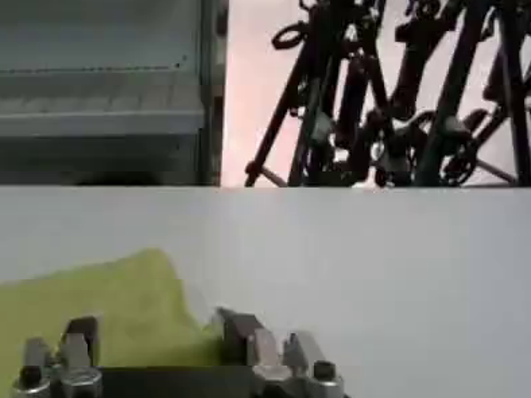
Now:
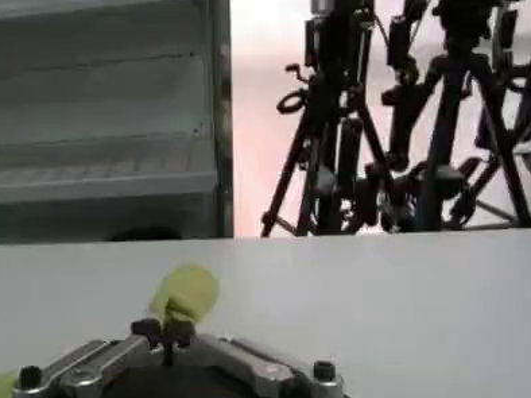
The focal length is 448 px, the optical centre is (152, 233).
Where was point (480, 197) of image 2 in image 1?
[479, 155]
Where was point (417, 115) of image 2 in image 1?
[429, 56]
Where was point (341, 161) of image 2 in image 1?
[343, 106]
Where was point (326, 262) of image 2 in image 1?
[355, 231]
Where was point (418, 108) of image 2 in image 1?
[431, 48]
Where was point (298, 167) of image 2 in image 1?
[289, 112]
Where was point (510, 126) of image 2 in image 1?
[524, 76]
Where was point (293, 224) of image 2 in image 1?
[280, 175]
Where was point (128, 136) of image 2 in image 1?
[102, 68]
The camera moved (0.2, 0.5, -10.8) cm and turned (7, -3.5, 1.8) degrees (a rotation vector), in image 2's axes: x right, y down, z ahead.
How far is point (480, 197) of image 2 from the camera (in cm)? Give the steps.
In image 1: (479, 155)
Lens distortion: too large to triangulate
Estimated depth: about 118.2 cm
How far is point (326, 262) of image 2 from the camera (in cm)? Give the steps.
In image 1: (355, 231)
Lens distortion: small
Corrected for the turn = (355, 231) rotated by (-7, 3.5, -1.8) degrees = (391, 280)
Parallax in x = 391 - 326 = 65 px
Pixels from centre = 391 - 152 = 239 px
Depth = (focal length * move right - pixels from centre * move ahead) / parallax = (448 * 0.2 - 239 * (-10.8)) / 65 = (89.6 - (-2581.2)) / 65 = 2670.8 / 65 = 41.1 cm
